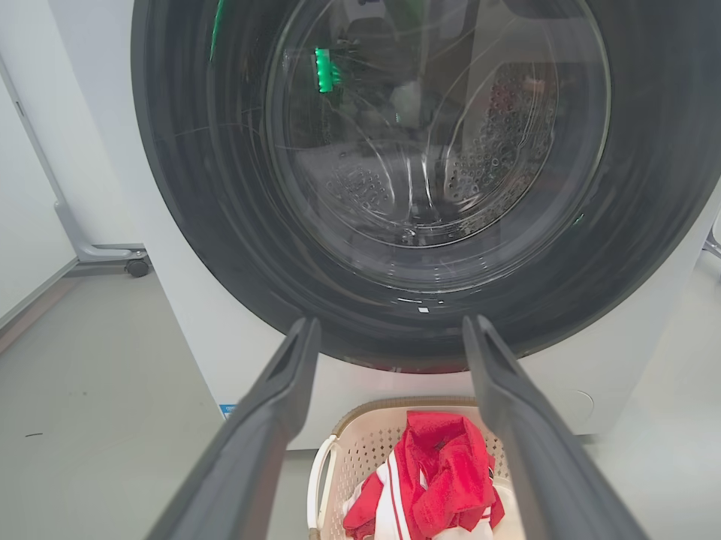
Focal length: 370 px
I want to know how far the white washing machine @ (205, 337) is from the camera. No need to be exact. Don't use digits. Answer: forty-one centimetres
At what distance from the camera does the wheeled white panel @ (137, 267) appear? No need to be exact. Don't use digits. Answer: ninety-seven centimetres
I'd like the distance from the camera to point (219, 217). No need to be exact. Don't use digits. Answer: thirty centimetres
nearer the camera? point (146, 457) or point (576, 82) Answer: point (576, 82)
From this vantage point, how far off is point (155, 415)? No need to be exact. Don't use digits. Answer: sixty-two centimetres
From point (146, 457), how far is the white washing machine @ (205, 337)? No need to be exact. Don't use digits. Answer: twenty-nine centimetres
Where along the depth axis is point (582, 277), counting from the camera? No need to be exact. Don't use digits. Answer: thirty-one centimetres
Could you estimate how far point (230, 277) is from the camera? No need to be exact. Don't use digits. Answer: thirty-three centimetres
